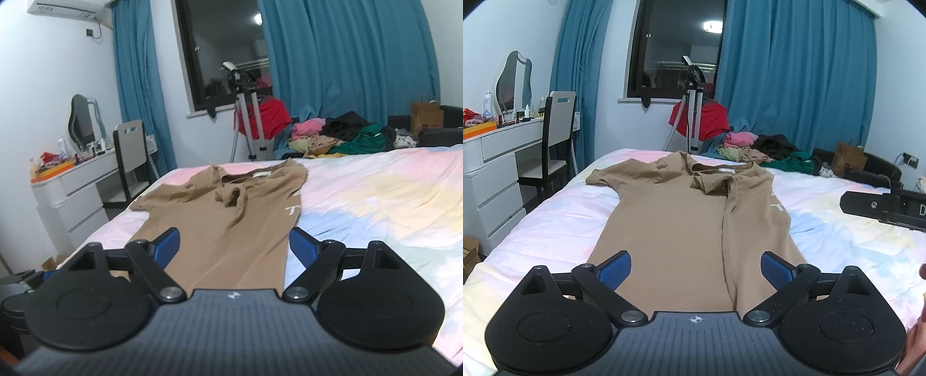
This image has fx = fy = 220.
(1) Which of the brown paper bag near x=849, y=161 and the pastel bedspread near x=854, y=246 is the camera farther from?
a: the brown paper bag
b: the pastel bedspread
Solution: a: the brown paper bag
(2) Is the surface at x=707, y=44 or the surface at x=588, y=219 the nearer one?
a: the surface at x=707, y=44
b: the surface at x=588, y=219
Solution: b: the surface at x=588, y=219
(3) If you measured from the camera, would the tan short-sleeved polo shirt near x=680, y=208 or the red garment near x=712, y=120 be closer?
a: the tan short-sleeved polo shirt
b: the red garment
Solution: a: the tan short-sleeved polo shirt
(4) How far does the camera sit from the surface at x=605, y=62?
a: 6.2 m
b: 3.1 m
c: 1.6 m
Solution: c: 1.6 m
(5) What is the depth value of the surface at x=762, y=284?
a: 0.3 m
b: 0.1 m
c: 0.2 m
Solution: a: 0.3 m
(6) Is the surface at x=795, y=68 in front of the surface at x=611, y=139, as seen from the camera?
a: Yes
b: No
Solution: a: Yes
